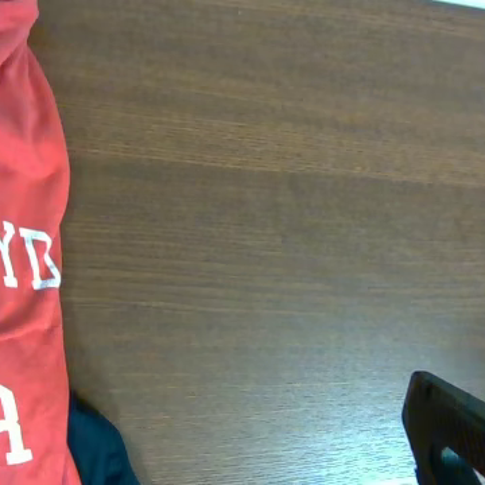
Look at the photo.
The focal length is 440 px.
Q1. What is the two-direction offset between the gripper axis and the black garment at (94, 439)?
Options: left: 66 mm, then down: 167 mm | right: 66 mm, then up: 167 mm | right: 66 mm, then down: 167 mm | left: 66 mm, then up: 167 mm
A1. left: 66 mm, then down: 167 mm

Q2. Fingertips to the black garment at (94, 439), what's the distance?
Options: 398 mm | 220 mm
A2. 220 mm

